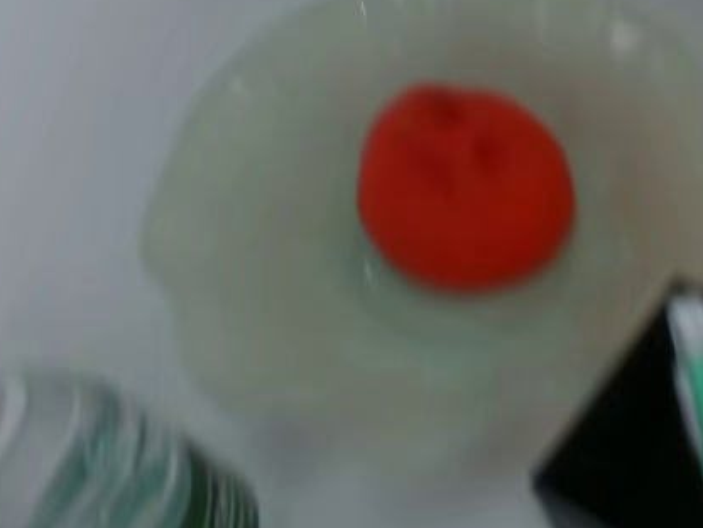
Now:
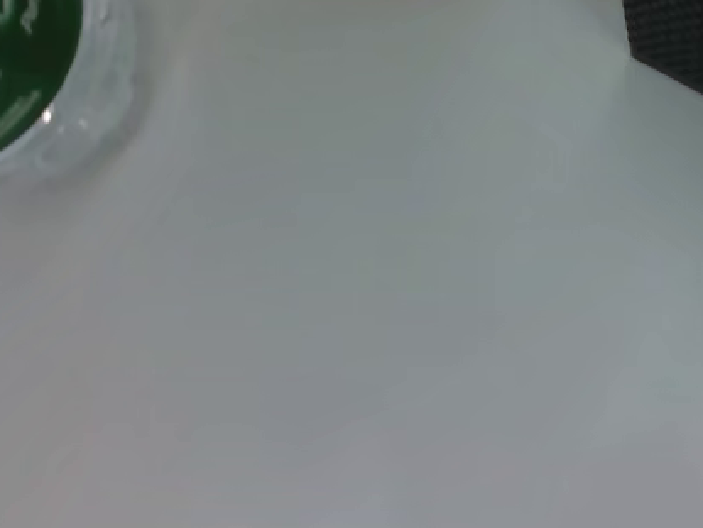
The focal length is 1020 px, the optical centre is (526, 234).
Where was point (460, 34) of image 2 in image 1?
out of view
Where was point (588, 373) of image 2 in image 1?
out of view
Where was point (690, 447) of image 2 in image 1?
out of view
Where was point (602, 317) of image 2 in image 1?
out of view
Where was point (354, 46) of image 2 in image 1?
out of view
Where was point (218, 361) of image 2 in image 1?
out of view
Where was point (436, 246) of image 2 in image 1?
out of view
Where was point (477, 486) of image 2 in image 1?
out of view
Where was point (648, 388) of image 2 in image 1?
out of view
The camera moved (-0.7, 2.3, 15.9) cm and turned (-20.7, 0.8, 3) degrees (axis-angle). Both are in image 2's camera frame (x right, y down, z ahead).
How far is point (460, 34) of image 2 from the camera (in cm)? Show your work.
In image 1: out of view, so can't triangulate
Depth ~ 21.5 cm
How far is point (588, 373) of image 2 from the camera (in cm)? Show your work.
In image 1: out of view, so can't triangulate
Depth ~ 20.0 cm
